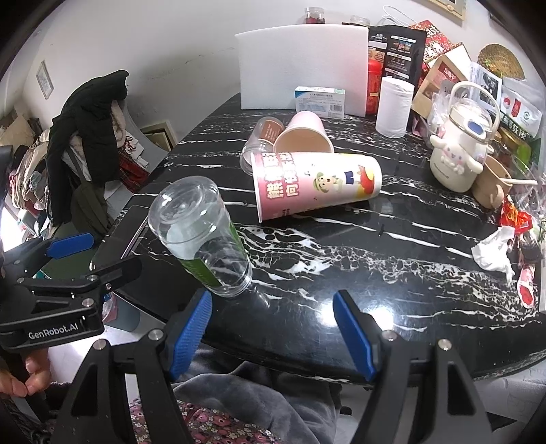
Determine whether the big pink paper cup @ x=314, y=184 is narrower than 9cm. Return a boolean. true
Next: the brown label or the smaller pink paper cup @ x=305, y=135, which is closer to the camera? the smaller pink paper cup
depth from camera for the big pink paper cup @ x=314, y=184 roughly 22.7cm
